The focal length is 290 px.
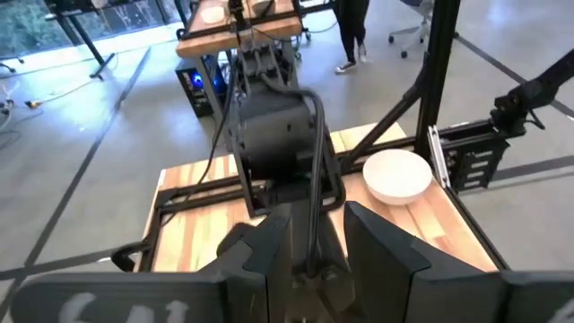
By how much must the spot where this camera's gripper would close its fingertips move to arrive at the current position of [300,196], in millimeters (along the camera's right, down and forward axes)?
(-2, 7, 128)

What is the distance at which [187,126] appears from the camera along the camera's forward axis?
2.739 metres

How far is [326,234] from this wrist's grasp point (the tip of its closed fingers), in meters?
0.118

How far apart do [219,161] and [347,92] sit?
1989 millimetres

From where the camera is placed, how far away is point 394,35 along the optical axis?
3270 millimetres

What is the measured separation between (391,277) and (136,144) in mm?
2981

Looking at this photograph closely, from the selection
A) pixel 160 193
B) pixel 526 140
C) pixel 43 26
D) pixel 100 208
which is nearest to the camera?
pixel 160 193

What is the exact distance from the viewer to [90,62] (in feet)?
14.867

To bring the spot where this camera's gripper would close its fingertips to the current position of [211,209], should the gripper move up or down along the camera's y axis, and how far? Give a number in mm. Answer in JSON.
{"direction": "down", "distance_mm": 103}

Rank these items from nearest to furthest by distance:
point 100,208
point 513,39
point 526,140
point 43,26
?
point 526,140, point 100,208, point 513,39, point 43,26

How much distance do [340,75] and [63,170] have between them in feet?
8.952

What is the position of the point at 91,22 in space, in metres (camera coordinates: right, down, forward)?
(-2.966, -2.112, 4.283)

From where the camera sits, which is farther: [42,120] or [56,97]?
[56,97]

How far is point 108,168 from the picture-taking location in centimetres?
248.4

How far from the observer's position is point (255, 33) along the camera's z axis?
5.780 ft

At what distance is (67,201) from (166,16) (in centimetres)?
330.4

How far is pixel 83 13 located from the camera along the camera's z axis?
3.912 meters

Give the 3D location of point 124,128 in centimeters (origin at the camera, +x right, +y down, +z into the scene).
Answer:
(-167.3, -36.2, 291.3)

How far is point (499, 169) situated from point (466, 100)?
0.788 meters

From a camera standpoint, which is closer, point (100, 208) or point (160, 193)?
point (160, 193)

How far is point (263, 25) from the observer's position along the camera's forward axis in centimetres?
180.4

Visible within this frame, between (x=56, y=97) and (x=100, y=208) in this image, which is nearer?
(x=100, y=208)

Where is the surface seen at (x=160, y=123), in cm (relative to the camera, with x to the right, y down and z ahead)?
(-127.2, -40.7, 285.5)

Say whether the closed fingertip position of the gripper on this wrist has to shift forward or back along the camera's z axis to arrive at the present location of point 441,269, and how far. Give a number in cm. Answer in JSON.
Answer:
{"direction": "back", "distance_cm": 5.1}

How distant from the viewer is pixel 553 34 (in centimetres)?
278.3

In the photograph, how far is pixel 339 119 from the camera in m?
2.376

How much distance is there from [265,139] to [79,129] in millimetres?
3618
